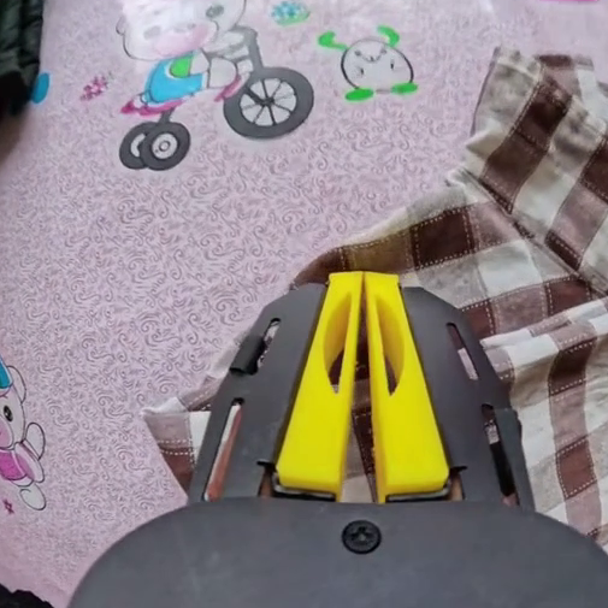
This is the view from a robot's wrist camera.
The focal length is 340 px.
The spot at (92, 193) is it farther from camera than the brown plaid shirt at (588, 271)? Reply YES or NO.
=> YES
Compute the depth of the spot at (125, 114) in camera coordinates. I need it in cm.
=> 20.7cm
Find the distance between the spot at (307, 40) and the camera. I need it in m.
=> 0.194m
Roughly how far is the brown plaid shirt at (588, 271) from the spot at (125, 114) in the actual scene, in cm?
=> 33.1cm
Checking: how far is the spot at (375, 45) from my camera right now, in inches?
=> 7.5in
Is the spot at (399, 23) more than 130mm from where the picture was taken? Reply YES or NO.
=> YES
